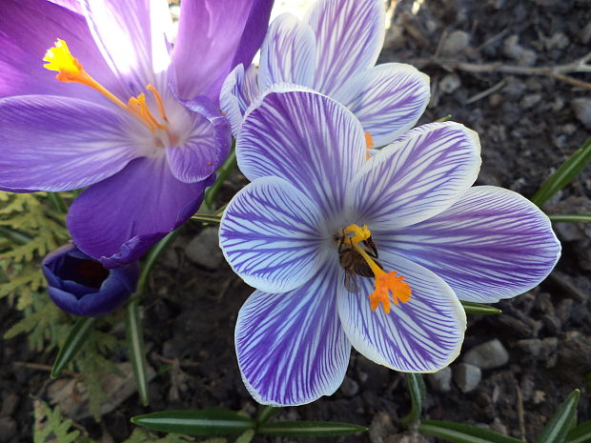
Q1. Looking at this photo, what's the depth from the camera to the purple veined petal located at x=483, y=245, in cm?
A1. Approx. 16.1 cm.

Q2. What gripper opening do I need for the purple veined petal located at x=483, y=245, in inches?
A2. Approx. 1.0 in.

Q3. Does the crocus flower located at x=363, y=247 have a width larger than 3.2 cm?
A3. Yes.

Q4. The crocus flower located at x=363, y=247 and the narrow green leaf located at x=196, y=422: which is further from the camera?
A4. The narrow green leaf.

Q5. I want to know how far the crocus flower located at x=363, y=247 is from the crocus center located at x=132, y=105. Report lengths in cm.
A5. Approx. 6.8 cm.

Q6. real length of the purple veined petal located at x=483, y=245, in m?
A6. Approx. 0.038 m.

